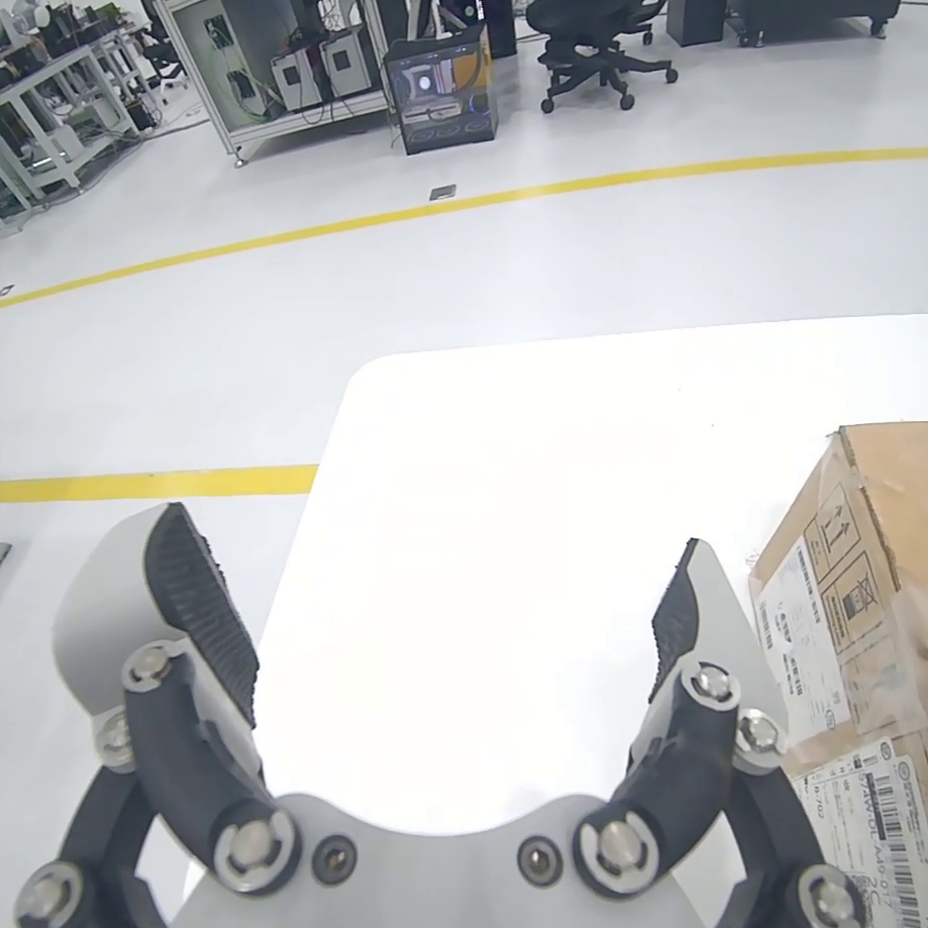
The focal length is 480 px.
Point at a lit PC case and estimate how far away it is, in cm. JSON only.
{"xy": [440, 96], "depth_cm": 226.8}
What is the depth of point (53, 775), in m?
1.021
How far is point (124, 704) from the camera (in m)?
0.072
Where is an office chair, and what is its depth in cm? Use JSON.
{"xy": [607, 31], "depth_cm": 223.4}
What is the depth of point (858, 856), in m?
0.201
